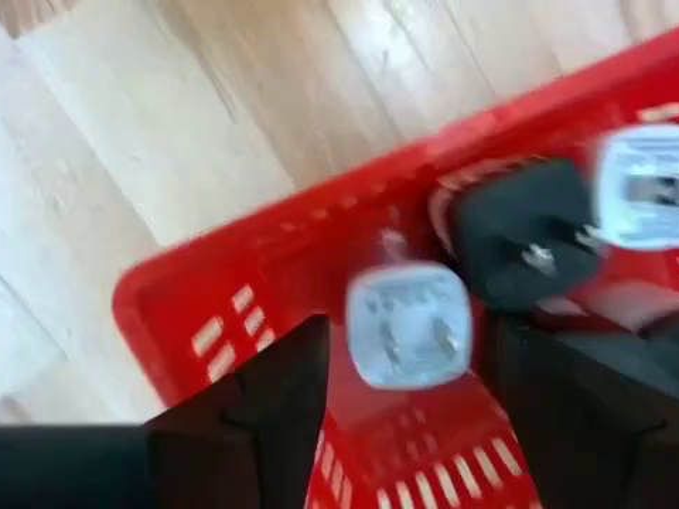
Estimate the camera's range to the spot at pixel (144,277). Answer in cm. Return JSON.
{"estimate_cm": 8.4}

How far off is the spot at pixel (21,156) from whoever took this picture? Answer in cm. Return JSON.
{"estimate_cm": 13.6}

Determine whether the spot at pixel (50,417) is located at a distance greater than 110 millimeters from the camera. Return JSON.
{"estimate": true}

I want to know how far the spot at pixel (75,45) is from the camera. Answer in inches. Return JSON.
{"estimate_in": 5.2}

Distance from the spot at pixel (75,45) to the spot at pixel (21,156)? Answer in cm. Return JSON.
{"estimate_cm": 3.4}

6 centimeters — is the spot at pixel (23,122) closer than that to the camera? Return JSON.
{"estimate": false}

